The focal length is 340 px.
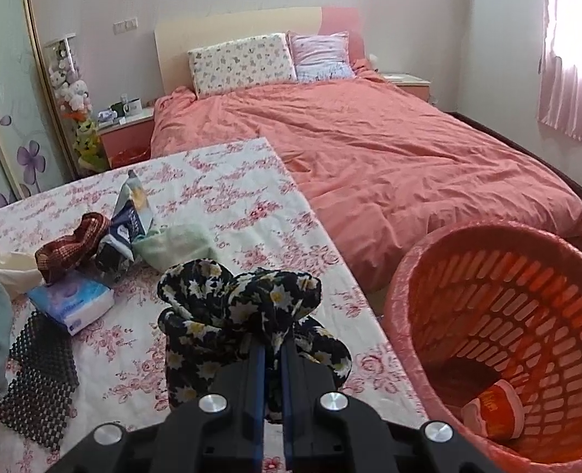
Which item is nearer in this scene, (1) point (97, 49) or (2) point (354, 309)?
(2) point (354, 309)

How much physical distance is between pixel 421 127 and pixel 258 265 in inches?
50.81

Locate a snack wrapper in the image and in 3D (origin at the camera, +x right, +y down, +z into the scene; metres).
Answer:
(132, 210), at (-0.144, -0.025, 0.284)

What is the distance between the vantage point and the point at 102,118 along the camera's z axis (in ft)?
6.100

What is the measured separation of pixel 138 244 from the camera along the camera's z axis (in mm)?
280

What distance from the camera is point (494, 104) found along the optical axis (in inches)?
94.38

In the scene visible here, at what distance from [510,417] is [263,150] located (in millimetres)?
516

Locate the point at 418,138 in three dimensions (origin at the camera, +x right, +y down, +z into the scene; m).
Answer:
(0.501, -0.386, 1.214)

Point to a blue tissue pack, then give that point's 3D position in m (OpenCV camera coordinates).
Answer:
[74,302], at (-0.168, 0.049, 0.220)

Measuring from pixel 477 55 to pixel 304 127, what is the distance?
2.235 meters

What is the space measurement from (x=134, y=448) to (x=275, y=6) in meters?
2.627

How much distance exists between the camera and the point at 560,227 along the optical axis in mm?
832

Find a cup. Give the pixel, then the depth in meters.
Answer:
(494, 409), 0.339 meters

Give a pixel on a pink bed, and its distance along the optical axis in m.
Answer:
(384, 157), 1.068 m

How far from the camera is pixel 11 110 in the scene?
1.370m

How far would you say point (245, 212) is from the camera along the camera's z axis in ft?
1.157

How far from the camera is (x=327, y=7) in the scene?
207.7cm

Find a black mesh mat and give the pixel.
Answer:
(39,381)

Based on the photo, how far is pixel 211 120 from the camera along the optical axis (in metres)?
1.561

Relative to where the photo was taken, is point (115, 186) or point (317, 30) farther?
point (317, 30)

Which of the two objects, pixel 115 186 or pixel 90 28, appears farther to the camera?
pixel 90 28

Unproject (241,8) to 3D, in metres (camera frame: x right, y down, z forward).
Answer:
(-0.325, -1.633, 1.985)
